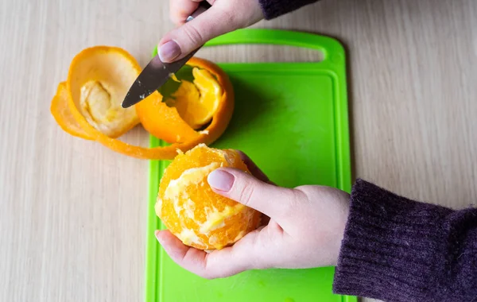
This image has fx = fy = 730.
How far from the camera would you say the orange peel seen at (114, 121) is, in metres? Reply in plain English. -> The orange peel seen at (114, 121) is at a depth of 0.548 m.
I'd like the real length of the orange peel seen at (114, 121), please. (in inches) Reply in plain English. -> At its longest, the orange peel seen at (114, 121) measures roughly 5.1 in.
